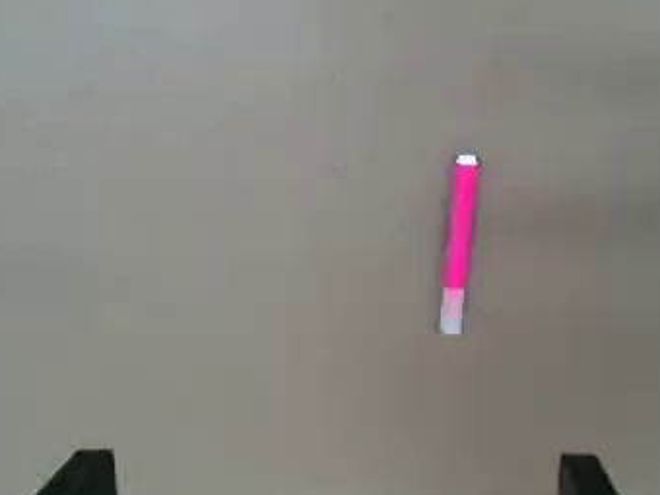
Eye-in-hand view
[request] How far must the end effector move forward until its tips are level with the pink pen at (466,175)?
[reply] 38.0 centimeters or so.
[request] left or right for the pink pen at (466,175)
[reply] From what I can see, right.
